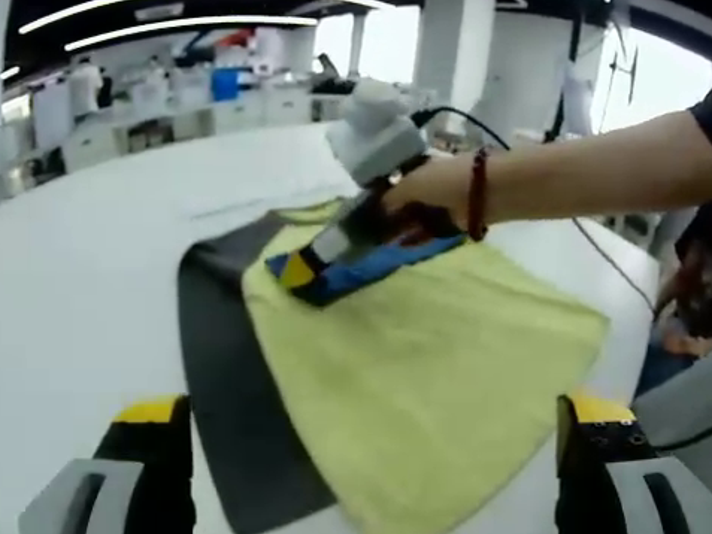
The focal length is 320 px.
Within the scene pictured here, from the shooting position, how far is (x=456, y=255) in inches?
16.14

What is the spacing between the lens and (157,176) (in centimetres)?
63.7

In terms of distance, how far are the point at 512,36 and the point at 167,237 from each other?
16.001ft

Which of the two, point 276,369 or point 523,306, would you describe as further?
point 523,306

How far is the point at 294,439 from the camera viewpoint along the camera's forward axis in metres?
0.20

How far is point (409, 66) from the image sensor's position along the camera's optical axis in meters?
4.22

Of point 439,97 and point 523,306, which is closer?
point 523,306

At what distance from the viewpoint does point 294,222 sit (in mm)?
459

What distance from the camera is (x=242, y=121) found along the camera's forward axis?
6.832ft

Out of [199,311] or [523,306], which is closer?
[199,311]

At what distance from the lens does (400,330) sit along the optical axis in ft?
0.95

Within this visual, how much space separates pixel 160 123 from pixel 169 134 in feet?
0.78

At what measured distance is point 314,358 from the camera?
25.3 cm

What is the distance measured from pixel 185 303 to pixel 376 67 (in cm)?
562.8

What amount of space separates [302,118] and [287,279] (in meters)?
2.46

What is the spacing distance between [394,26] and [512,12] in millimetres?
1954

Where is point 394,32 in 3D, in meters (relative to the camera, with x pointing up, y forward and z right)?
(3.853, 4.166, 0.581)

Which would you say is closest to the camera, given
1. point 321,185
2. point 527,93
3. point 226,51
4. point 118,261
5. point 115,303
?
point 115,303

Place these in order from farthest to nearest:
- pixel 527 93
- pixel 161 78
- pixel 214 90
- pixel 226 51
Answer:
pixel 226 51 → pixel 527 93 → pixel 214 90 → pixel 161 78

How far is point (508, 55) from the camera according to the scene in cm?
336.9

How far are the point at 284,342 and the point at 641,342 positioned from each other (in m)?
0.43

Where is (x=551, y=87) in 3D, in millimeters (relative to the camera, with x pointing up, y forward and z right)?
(2389, 3120, 2532)

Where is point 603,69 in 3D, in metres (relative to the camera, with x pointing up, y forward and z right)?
(2.504, 2.476, 3.043)
